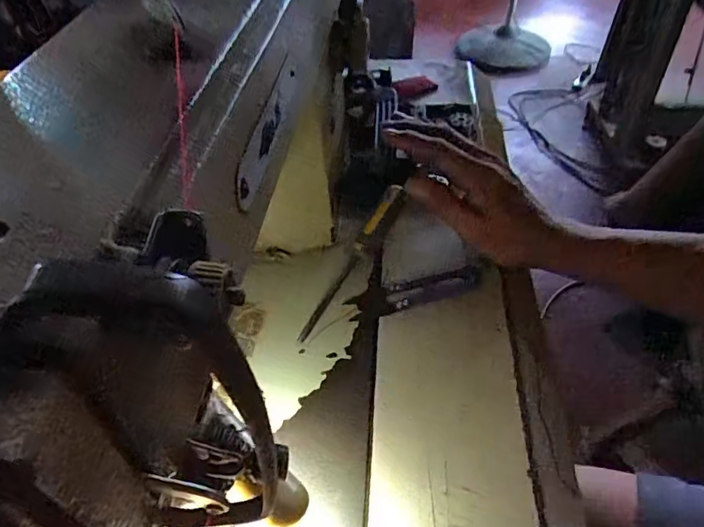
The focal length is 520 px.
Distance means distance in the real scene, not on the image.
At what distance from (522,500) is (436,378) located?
0.293ft

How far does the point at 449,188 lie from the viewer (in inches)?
15.35

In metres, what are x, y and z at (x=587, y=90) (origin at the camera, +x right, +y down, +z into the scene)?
(1.016, -0.744, 2.233)

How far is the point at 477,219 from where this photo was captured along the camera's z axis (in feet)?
1.300

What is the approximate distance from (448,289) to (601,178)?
1713mm

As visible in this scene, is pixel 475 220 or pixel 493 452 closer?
pixel 493 452

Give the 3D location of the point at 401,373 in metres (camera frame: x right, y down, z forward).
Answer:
(0.033, 0.073, 0.345)

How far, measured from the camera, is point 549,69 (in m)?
2.190

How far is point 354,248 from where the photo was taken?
0.409m

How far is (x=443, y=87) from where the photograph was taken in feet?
2.010

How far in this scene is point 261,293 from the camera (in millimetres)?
393

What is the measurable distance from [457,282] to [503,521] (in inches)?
6.82

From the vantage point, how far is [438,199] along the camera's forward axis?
39.3 centimetres

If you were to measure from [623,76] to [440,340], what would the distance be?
6.407ft

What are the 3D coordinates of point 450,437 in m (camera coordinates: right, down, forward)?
(0.060, 0.106, 0.315)

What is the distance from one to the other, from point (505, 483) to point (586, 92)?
2.287 meters

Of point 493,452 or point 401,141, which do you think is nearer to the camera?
point 493,452

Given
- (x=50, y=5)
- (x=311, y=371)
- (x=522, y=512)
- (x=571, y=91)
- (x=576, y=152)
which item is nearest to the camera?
(x=522, y=512)

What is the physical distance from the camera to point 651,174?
49.90 inches

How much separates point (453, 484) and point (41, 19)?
45.1cm

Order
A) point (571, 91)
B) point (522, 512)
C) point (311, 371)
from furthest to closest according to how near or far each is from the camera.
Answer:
point (571, 91) → point (311, 371) → point (522, 512)

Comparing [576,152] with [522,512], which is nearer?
[522,512]

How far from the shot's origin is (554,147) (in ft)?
6.413
